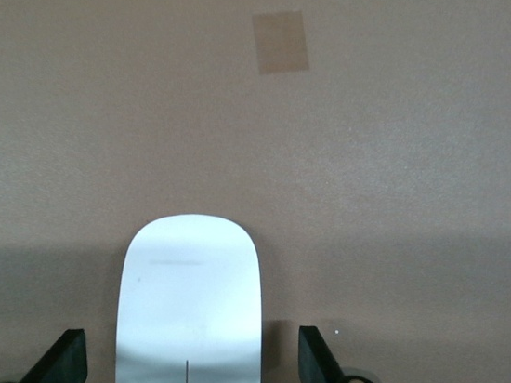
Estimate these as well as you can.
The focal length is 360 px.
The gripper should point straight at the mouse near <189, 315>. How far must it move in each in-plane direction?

Left: 0.000 m, up: 0.017 m

